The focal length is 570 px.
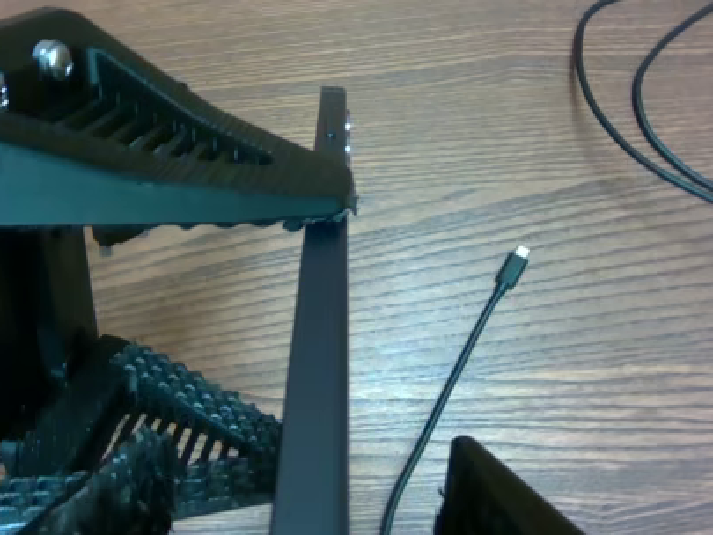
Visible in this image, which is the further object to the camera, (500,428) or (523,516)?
(500,428)

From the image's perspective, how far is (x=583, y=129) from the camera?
389 millimetres

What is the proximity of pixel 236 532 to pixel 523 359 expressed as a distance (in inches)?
7.41

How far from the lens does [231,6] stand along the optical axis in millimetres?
421

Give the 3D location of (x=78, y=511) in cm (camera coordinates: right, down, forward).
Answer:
(-3.2, 2.8, 6.4)

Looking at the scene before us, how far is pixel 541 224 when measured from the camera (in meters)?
0.367

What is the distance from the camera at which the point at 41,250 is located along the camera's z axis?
134 millimetres

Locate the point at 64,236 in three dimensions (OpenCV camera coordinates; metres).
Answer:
(-0.077, -0.008, 0.144)

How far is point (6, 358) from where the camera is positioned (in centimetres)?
13.6

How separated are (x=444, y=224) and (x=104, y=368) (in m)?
0.249

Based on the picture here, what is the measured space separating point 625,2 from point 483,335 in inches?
10.74

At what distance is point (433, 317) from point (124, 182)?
11.03 inches

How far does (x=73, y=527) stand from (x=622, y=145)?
0.392 meters

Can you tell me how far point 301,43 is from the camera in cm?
41.1

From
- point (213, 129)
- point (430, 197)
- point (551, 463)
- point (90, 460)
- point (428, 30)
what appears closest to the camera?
point (213, 129)

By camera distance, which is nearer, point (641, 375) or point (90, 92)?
point (90, 92)

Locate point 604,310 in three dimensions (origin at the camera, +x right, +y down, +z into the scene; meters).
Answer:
(0.146, 0.025, 0.350)

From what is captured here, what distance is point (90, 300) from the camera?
0.165 metres

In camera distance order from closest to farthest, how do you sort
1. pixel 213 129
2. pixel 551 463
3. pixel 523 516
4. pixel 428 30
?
pixel 523 516 → pixel 213 129 → pixel 551 463 → pixel 428 30

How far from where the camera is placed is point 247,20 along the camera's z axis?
41.7 centimetres

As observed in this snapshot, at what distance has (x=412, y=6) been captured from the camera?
421mm

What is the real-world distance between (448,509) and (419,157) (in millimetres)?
309

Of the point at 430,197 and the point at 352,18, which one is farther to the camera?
the point at 352,18
